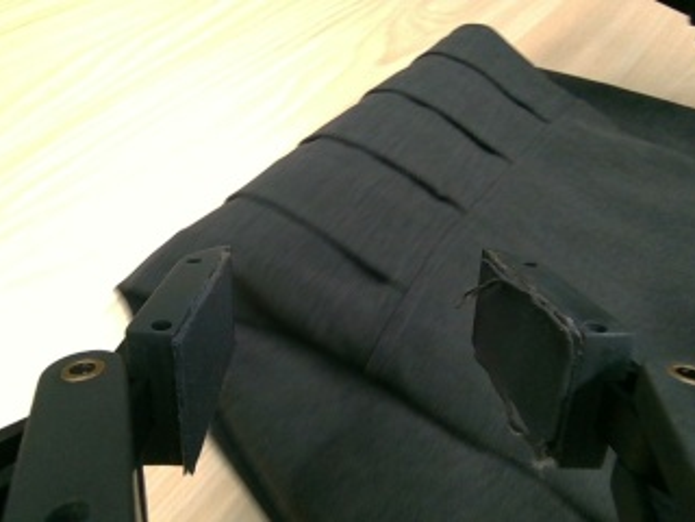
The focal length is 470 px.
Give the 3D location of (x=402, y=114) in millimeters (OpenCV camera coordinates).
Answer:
(27, -72, 233)

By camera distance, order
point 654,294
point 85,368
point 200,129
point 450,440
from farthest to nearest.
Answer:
point 200,129 → point 654,294 → point 450,440 → point 85,368

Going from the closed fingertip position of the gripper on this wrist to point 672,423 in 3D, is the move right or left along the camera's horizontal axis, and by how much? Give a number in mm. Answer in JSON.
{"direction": "right", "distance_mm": 38}

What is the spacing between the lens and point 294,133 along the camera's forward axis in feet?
0.890

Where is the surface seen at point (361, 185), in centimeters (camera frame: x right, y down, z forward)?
(0.6, -3.1, 19.8)

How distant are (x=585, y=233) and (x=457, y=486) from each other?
0.427ft

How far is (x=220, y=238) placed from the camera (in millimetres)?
178

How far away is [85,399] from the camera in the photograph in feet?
0.199

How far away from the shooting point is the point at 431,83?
253 mm

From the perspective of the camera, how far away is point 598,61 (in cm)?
37.6

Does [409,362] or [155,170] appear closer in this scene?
[409,362]

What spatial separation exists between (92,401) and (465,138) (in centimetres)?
21.0

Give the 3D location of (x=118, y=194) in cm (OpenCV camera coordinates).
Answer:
(-11.3, -3.3, 22.6)

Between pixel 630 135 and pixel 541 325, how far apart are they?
0.853 ft

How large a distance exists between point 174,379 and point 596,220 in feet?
0.698

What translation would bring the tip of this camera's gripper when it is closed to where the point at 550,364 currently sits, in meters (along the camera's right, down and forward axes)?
(0.030, 0.009, -0.036)

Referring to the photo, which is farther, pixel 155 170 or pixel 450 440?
pixel 155 170

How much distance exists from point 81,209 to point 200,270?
164mm

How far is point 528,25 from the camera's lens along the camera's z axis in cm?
38.9

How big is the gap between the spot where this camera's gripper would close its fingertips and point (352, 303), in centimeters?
5.5

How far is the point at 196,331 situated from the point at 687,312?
205mm

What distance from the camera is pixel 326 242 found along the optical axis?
0.180 metres

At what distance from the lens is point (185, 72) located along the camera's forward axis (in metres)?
0.283

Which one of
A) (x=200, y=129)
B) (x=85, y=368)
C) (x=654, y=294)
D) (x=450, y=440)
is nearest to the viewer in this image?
(x=85, y=368)

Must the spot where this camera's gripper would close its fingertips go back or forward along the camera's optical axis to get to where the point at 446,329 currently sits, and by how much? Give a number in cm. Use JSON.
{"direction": "forward", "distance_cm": 5.2}

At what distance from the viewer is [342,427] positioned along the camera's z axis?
0.161 m

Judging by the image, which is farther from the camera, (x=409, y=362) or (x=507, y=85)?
(x=507, y=85)
